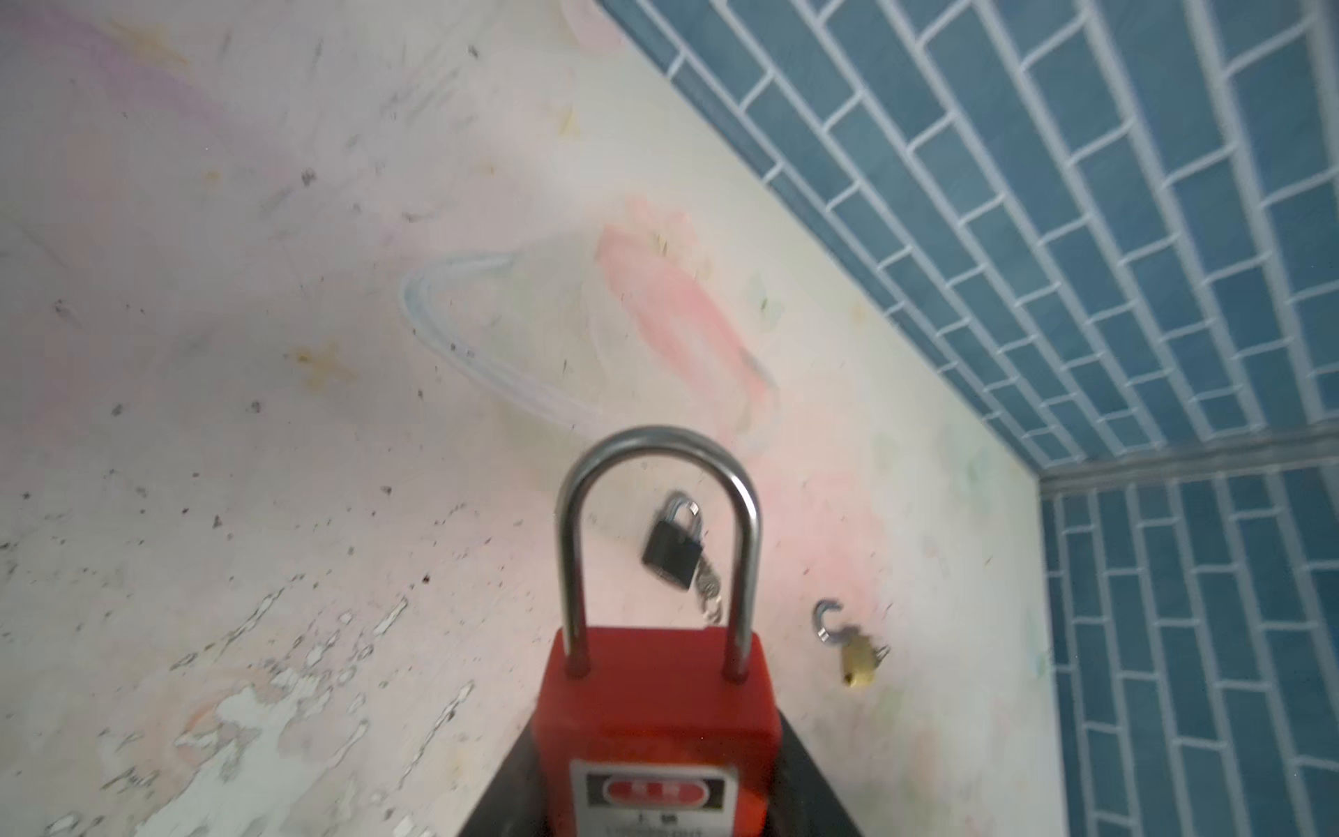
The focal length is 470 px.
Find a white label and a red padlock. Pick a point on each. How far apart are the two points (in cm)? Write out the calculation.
White label: pixel (630, 800), depth ≈ 7.7 cm
Red padlock: pixel (657, 730), depth ≈ 7.2 cm
Gap across the image ≈ 1.4 cm
Depth gap = 7.7 − 7.2 = 0.5 cm
Distance = √(gap across the image² + depth gap²) = √(1.4² + 0.5²) = 1.5 cm
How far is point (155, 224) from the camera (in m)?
0.18
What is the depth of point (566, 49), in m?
0.33
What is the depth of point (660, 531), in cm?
28.0
